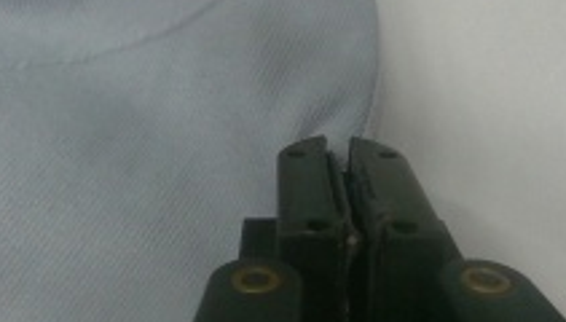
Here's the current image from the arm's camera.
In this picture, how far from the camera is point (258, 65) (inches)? 5.6
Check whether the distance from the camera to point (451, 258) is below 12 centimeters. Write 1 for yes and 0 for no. 1
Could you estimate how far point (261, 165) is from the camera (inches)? 5.1
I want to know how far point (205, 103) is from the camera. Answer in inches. 5.5
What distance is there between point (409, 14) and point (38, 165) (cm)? 10.5
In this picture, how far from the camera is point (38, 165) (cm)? 13.4
